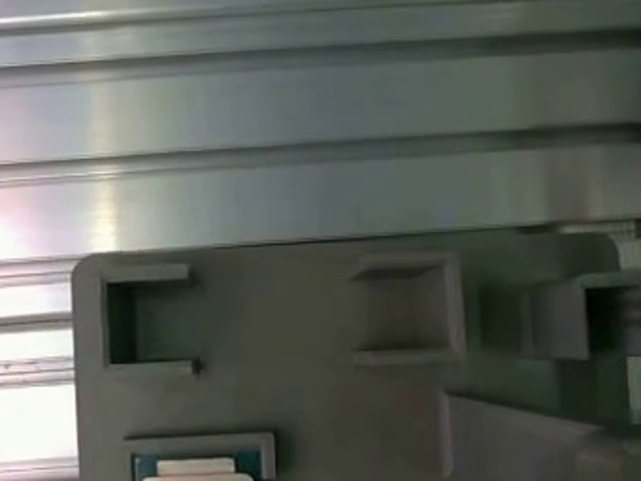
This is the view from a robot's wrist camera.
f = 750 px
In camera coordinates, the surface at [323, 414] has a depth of 11.3 inches.
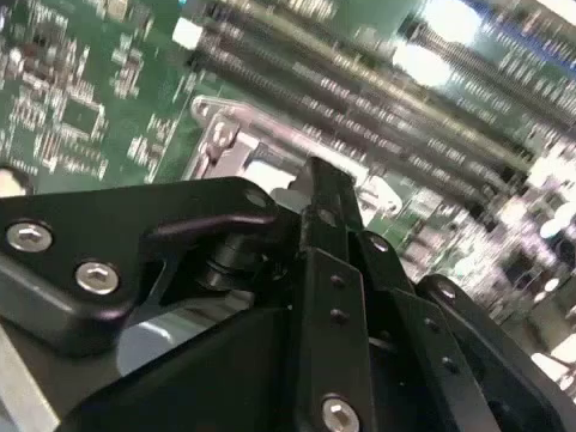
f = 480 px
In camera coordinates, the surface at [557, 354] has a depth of 8.7 inches.
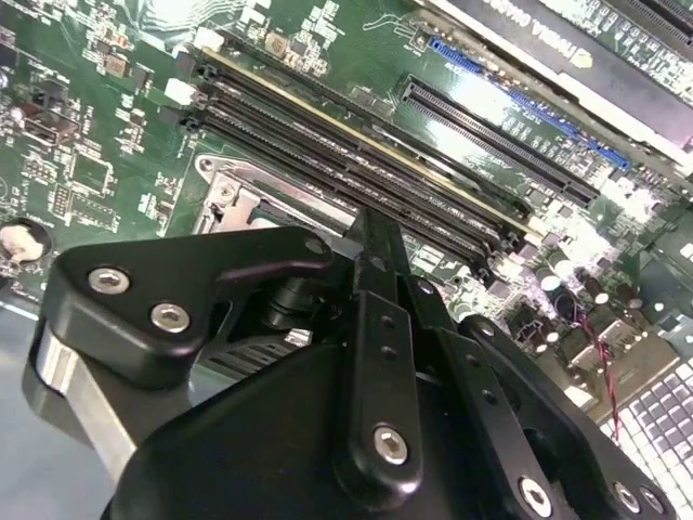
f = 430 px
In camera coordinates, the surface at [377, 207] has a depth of 7.4 inches.
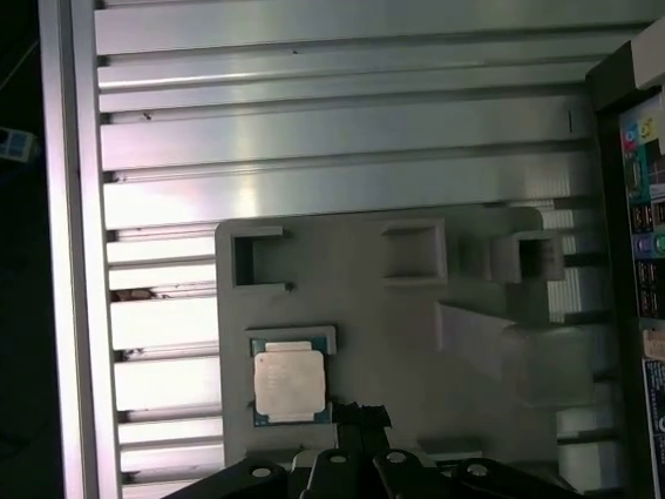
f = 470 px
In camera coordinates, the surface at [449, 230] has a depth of 12.1 inches.
